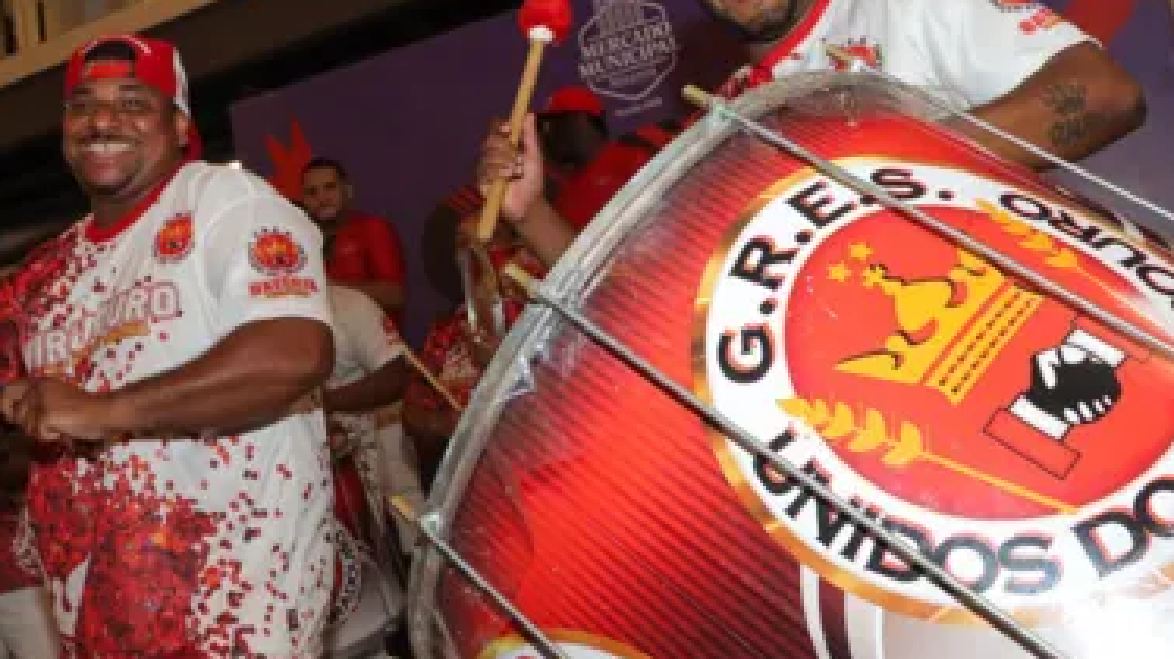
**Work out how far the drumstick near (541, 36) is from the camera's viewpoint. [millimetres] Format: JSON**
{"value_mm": 2464}

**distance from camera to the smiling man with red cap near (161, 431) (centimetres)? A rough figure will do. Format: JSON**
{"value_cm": 246}

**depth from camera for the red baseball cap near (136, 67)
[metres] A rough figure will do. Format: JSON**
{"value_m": 2.81}

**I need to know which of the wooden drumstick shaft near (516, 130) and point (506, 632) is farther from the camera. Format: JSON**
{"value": "wooden drumstick shaft near (516, 130)"}

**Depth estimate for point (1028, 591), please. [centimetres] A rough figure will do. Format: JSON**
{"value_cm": 180}

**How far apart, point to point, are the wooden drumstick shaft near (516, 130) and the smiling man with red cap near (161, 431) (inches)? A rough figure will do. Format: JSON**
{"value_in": 25}

